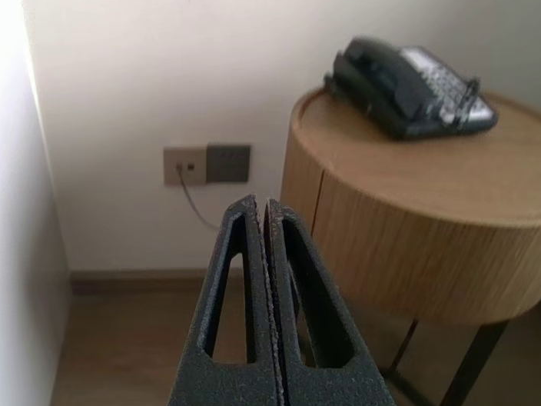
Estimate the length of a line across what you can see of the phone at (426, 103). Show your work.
Actual span ≈ 23.2 cm
Endpoints: (338, 54), (479, 132)
Span in pixels = √((479 − 338)² + (132 − 54)²) = 161 px
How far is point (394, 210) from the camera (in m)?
0.54
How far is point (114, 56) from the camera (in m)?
0.85
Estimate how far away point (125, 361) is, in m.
1.08
